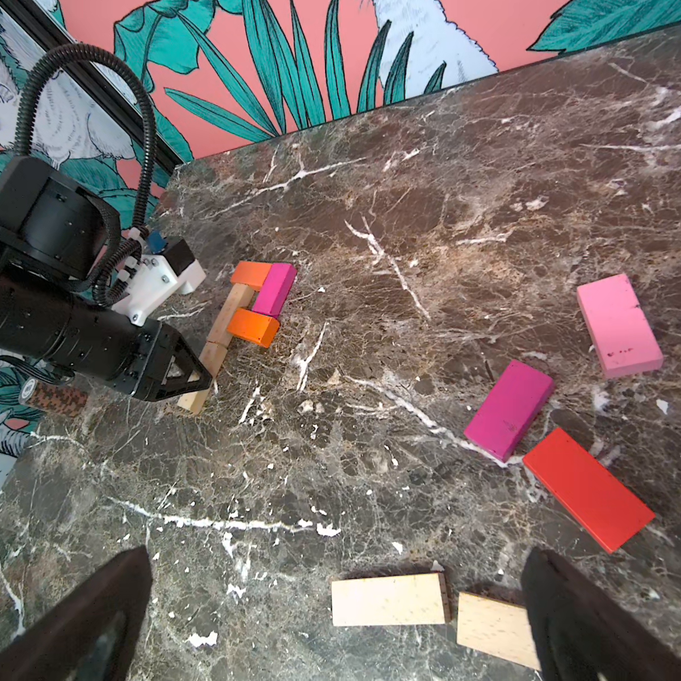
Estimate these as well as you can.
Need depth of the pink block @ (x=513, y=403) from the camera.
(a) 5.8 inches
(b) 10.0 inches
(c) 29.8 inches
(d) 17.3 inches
b
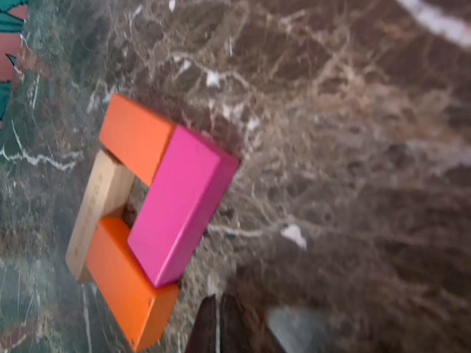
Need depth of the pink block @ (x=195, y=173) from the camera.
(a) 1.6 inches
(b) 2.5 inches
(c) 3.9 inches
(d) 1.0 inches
c
